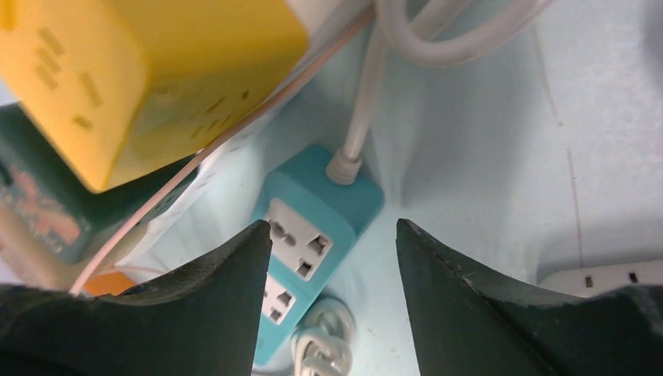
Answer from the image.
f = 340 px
**Question:** How far apart are the surface at <352, 30> and the surface at <559, 111> in real space, point to point, in cm?
**Answer:** roughly 7.7 cm

**Question:** How far off is the surface at <314, 353> from whoever took this picture, in cm?
**Answer:** roughly 20.2 cm

**Question:** is the surface at <352, 30> behind the surface at <231, 205> depth-wise
Answer yes or no.
**Answer:** no

